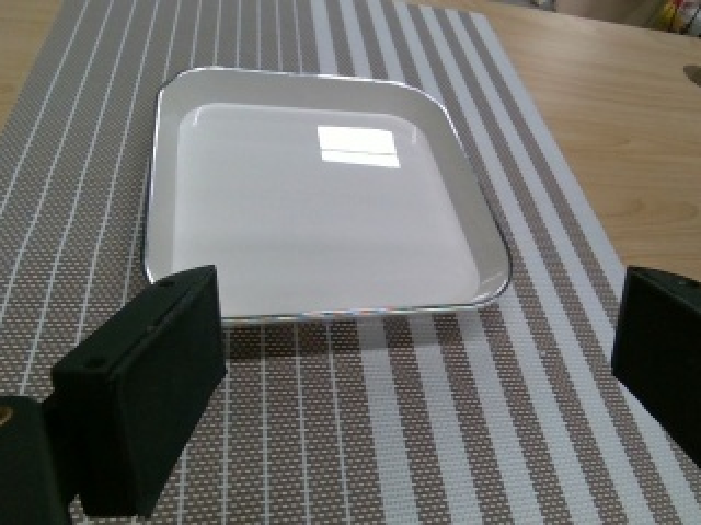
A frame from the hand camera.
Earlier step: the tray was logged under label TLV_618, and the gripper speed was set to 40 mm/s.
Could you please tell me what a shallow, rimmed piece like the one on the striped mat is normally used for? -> Holding or serving items
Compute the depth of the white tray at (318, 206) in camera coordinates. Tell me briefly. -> Maybe 22.9 centimeters.
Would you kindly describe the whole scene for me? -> An empty white tray with rounded corners and a shiny rim sits on a striped mat in grey-brown and pale tones. The mat lies on a light wooden surface, and dark gripper fingers are visible at the left and right edges.
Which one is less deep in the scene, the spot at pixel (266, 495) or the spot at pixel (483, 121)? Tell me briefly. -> The spot at pixel (266, 495), I think.
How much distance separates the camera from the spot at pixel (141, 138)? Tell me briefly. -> 23.4 centimeters or so.
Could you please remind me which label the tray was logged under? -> TLV_618
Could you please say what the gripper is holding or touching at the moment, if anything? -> The gripper does not appear to be holding anything.
